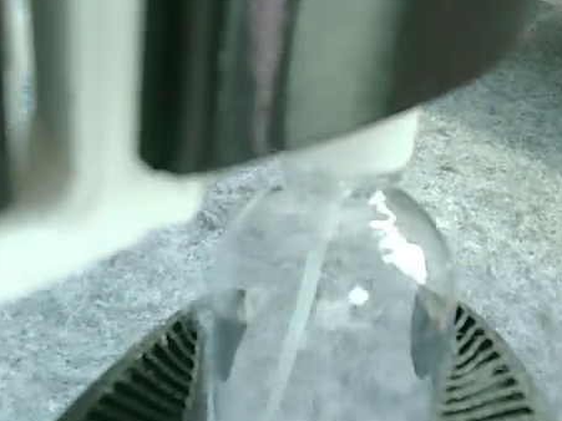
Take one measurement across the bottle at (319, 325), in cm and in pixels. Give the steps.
Actual size ≈ 4.6 cm
Opposite edges: (204, 325), (452, 325)
Apparent size = 452 − 204 = 248 px
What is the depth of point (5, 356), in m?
0.193
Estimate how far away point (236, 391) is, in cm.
10.1
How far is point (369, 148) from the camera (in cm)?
8.3
